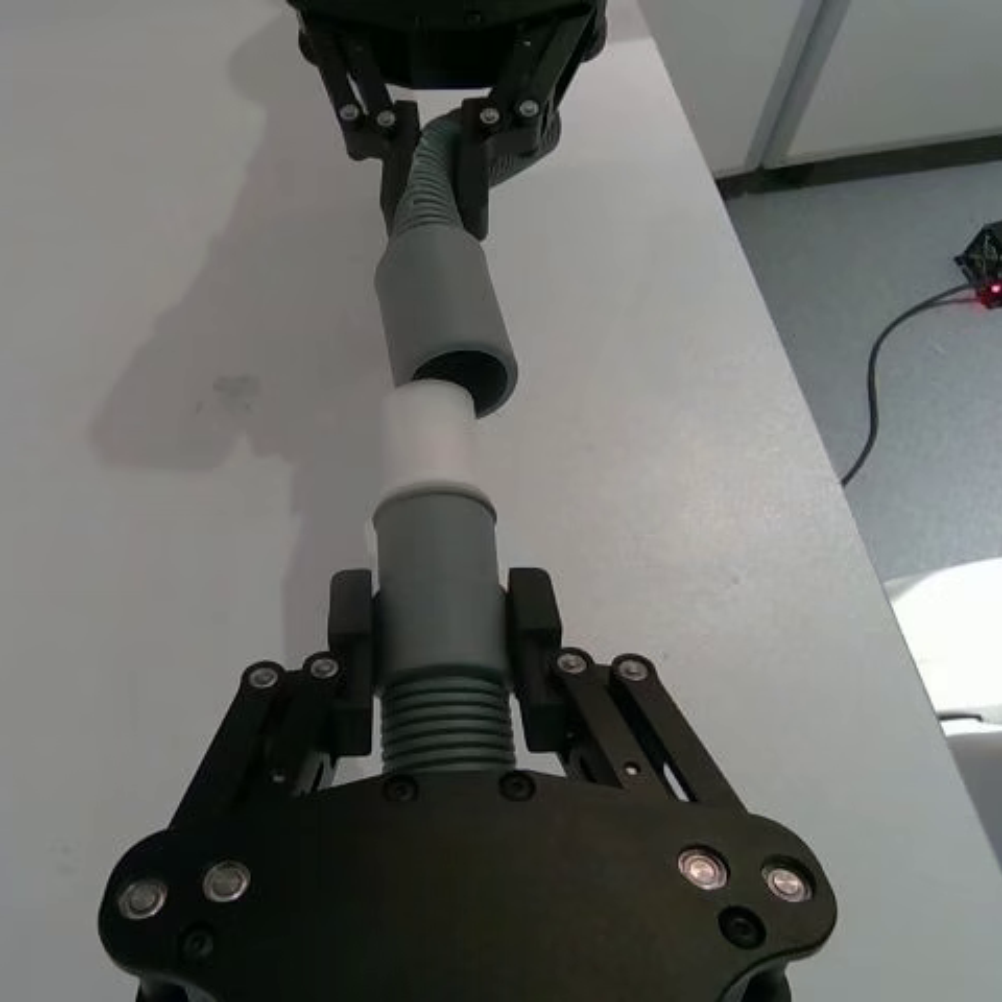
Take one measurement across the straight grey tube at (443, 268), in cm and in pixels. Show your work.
Real size: about 2.8 cm
Edge pixels: (376, 286), (486, 258)
Size in the image = sqrt((486 - 376)^2 + (286 - 258)^2) = 114 px
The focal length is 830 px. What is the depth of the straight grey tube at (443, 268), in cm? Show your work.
Depth = focal length * real size / size in the image = 830 * 2.8 / 114 = 20.4 cm
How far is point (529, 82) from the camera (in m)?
0.211
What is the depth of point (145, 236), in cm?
34.4
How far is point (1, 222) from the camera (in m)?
0.353
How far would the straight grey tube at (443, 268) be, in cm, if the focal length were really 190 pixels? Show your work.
Depth = focal length * real size / size in the image = 190 * 2.8 / 114 = 4.7 cm
